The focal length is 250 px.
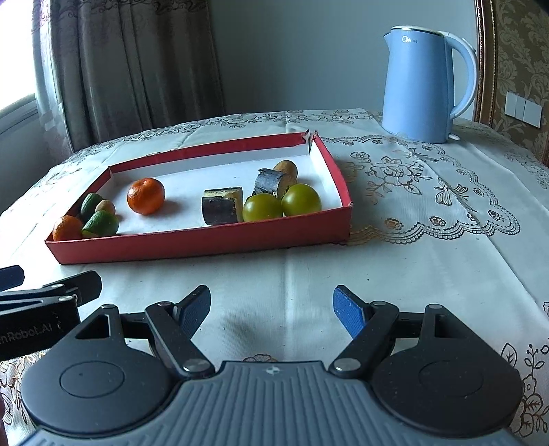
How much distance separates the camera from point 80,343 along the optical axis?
55mm

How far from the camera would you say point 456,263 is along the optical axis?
175 mm

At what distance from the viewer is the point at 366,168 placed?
31.7 cm

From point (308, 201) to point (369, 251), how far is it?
0.217ft

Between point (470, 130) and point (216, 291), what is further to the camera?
point (470, 130)

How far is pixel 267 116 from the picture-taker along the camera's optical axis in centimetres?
57.6

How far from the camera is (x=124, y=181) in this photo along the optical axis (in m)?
0.344

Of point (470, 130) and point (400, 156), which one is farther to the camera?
point (470, 130)

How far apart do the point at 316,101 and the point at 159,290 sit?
1128 millimetres

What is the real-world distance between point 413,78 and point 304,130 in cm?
24.0

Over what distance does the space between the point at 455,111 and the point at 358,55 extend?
73.1 centimetres

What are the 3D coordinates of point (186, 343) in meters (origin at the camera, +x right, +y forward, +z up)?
(-0.025, 0.066, -0.033)

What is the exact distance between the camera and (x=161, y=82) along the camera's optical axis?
0.861m

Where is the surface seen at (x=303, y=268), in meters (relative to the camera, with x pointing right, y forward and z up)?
(0.024, 0.192, -0.030)

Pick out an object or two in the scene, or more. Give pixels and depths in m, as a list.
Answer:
- cream tablecloth (412,240): 0.205 m
- pale blue kettle (420,86): 0.356 m

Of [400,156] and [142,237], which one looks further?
[400,156]

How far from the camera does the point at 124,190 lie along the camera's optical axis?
0.326m

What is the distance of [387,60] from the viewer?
0.830m
